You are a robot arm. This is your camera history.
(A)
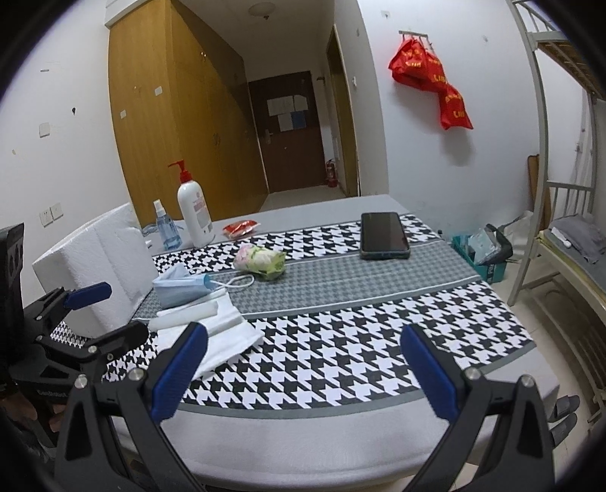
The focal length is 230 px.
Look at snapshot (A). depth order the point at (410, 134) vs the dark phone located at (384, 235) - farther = the point at (410, 134)
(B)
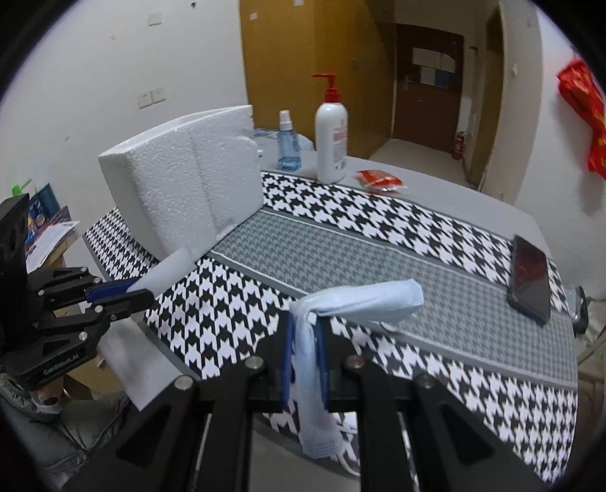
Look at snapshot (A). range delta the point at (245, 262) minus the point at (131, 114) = -75.4 centimeters
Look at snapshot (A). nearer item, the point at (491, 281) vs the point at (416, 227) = the point at (416, 227)
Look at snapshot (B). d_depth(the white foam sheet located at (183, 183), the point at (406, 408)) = 15.1 centimeters
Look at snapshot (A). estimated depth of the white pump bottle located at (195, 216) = 45.3 centimeters
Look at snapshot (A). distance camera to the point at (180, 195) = 42.6 centimeters
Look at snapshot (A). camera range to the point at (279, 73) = 290.5 centimeters
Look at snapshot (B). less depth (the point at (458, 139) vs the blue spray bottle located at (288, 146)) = the blue spray bottle located at (288, 146)
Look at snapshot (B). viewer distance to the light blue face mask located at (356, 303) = 11.4 centimeters
